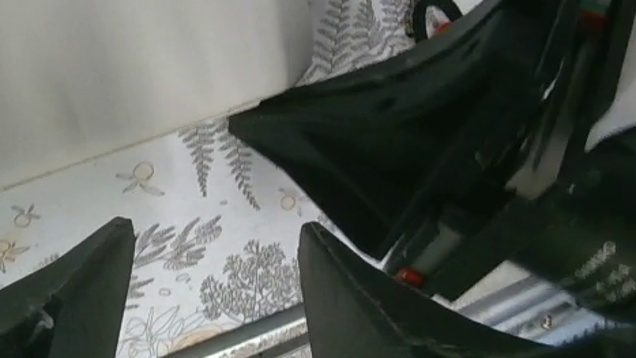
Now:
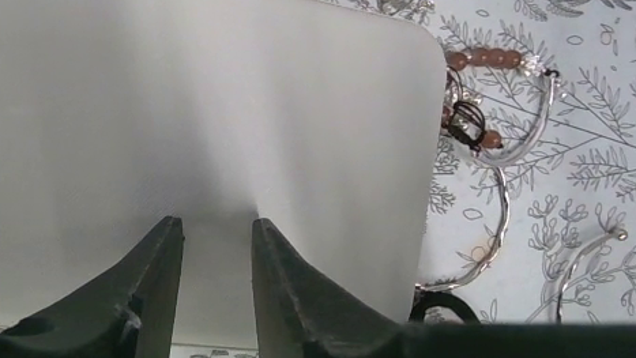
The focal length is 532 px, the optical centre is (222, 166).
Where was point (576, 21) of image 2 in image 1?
out of view
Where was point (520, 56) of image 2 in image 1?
out of view
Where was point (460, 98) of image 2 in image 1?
out of view
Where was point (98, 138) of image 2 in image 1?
out of view
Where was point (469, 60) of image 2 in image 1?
out of view
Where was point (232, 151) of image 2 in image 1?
out of view
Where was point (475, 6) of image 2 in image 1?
out of view
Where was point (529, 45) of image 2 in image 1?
out of view
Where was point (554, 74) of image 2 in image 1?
out of view
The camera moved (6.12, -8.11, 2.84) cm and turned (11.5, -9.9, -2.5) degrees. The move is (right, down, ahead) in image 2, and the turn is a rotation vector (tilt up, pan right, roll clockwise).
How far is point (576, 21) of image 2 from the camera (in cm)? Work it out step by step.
Match in image 1: out of view, so can't triangulate
Depth ≈ 22.9 cm
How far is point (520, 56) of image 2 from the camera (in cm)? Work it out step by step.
Match in image 1: out of view, so can't triangulate
Depth ≈ 22.3 cm
